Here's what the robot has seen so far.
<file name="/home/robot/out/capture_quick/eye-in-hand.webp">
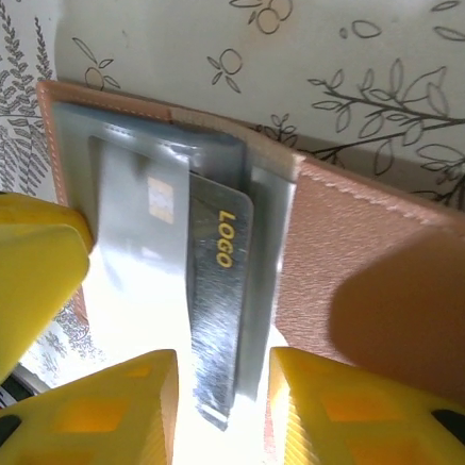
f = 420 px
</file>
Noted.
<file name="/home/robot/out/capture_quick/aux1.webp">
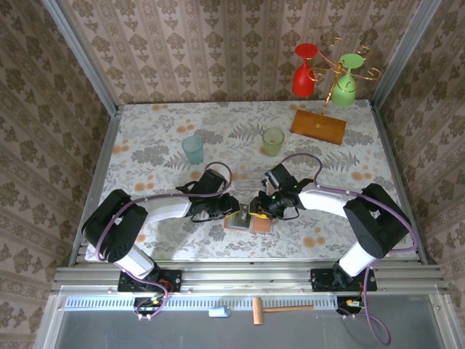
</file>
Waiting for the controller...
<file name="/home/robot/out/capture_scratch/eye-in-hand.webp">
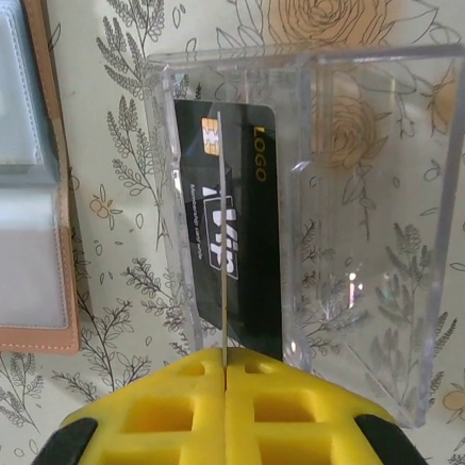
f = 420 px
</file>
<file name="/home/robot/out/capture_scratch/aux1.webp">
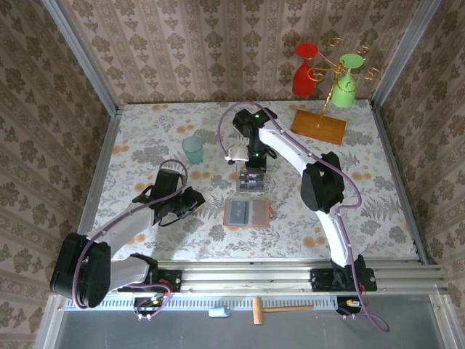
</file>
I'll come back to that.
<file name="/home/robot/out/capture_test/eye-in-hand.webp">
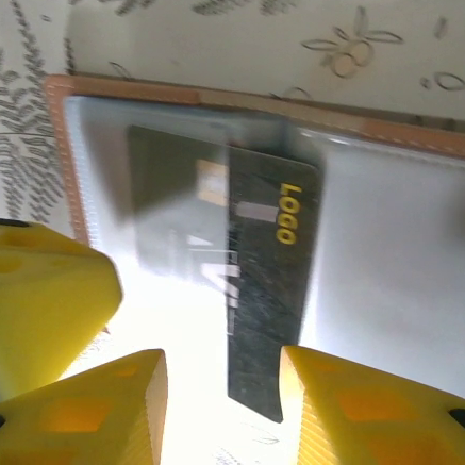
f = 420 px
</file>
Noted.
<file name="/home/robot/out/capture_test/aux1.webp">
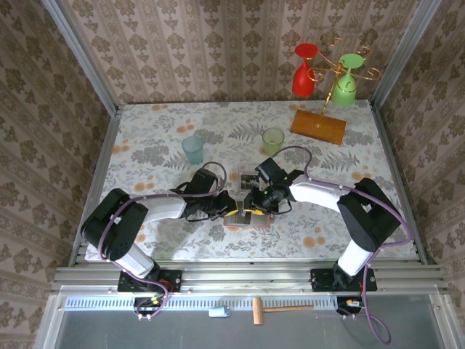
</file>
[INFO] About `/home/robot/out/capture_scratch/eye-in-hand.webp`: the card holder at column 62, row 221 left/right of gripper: Left.
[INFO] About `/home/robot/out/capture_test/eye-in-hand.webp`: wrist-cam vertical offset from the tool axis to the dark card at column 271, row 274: Up by 12 millimetres.
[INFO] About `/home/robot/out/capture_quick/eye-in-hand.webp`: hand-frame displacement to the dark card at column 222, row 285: Left by 0 millimetres, up by 13 millimetres, forward by 13 millimetres.
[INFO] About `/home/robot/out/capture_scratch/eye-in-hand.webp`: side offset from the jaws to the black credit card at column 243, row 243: Right by 7 millimetres.
